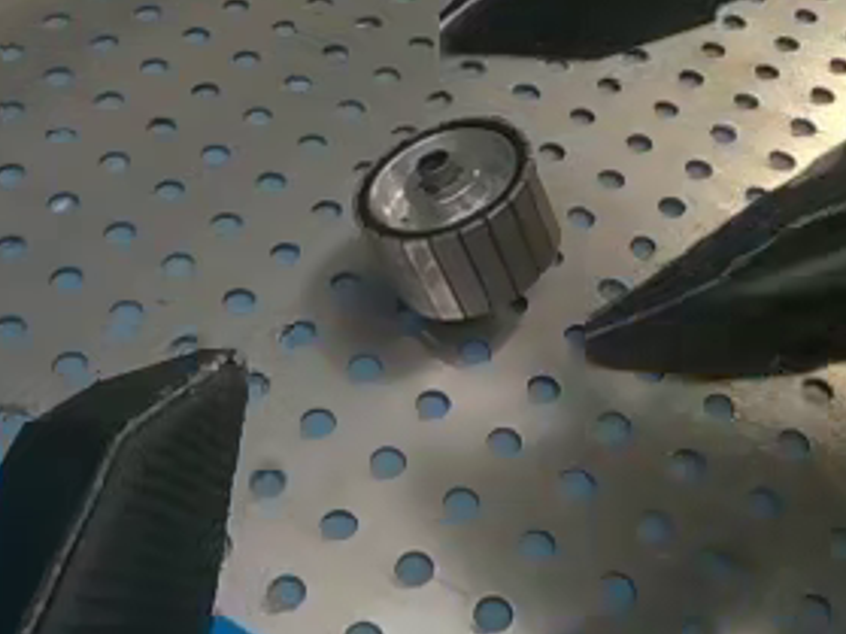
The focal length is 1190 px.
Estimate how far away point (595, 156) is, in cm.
26.6
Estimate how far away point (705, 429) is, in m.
0.22
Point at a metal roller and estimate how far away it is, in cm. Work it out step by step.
Location: (459, 216)
Edges: (426, 130), (490, 310)
Apparent span = √((490 - 426)² + (310 - 130)²) = 191 px
Actual span ≈ 3.6 cm
Distance from the camera = focal length · actual span / apparent span = 1190 · 3.6 / 191 = 22.4 cm
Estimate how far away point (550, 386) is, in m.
0.22
